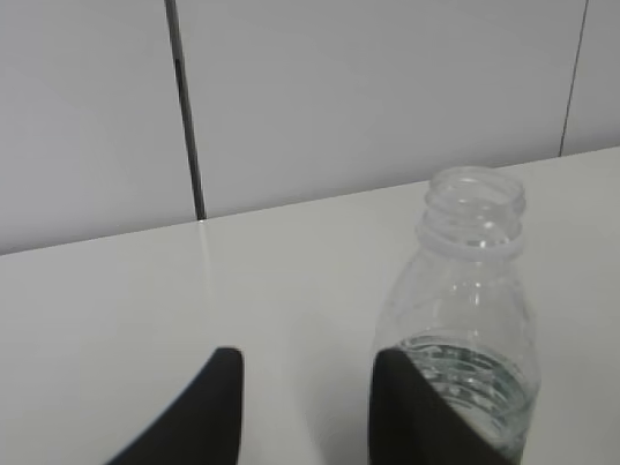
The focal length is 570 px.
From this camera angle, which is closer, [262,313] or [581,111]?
[262,313]

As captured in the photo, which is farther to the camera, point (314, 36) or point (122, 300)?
point (314, 36)

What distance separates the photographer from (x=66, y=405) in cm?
32.1

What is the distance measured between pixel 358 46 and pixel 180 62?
0.15 meters

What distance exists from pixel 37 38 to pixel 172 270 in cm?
19.4

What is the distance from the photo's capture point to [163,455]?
7.8 cm

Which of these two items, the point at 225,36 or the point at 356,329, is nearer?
the point at 356,329

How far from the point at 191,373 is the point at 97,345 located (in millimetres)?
70

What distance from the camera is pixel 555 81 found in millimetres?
586

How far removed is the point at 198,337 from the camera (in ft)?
1.21

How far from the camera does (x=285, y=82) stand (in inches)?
19.14

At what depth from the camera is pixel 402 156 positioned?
565mm

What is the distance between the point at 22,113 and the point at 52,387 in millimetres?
214

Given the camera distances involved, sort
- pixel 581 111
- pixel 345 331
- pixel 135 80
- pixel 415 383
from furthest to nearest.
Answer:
pixel 581 111
pixel 135 80
pixel 345 331
pixel 415 383

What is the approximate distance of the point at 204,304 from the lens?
1.313 feet

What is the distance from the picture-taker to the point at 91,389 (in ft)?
1.09

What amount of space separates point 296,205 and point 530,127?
26.9cm

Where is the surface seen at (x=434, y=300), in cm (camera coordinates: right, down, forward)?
(4.1, 2.3, 19.0)

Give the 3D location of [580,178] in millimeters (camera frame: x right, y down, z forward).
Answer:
(266, -54, 567)

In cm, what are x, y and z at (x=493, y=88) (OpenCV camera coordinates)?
(18.1, -14.2, 56.4)

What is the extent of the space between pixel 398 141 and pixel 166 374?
12.84 inches

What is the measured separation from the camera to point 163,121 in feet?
1.53

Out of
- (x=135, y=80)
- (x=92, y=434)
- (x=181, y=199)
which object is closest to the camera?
(x=92, y=434)
